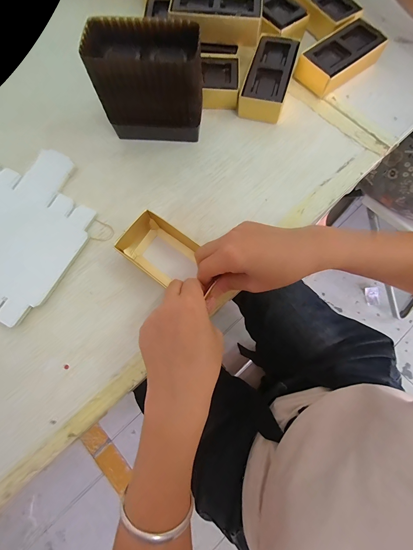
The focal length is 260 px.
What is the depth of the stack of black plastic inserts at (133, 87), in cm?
30.4
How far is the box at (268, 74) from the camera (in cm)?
35.1
